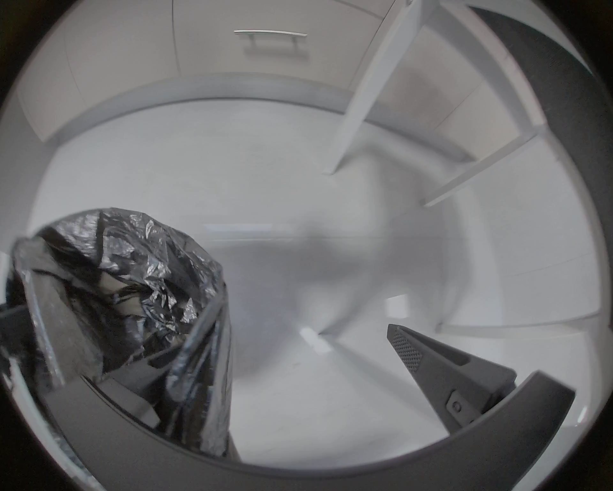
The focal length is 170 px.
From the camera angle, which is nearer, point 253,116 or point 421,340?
point 421,340

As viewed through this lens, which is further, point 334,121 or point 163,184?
point 334,121

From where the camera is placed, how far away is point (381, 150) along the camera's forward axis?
1.534 feet

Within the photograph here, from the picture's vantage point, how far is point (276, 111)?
1.338 feet

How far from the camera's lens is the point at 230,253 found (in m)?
0.275

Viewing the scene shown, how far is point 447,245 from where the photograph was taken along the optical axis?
42.4 centimetres

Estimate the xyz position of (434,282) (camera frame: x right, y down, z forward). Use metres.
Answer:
(0.343, 0.098, 0.370)

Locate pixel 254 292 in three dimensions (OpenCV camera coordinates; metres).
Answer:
(-0.088, 0.079, 0.268)

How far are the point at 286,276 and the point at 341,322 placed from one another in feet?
0.436

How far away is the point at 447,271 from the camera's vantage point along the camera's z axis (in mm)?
395

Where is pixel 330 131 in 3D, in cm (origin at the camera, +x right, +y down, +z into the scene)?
(7.3, -34.3, 43.3)

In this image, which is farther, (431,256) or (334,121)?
(334,121)

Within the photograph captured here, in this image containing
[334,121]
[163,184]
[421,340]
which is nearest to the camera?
[421,340]

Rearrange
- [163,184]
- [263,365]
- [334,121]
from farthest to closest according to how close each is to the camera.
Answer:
[334,121] > [163,184] > [263,365]

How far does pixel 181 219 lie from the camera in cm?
26.7

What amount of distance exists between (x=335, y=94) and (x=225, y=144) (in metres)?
0.361

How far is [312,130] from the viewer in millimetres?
415

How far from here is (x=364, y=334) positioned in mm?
291

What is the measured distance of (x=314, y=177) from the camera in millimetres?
365

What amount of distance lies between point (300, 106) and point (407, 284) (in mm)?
608

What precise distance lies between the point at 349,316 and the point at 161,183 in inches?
18.89

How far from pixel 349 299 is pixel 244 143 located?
0.422 metres

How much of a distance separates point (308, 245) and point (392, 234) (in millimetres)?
214
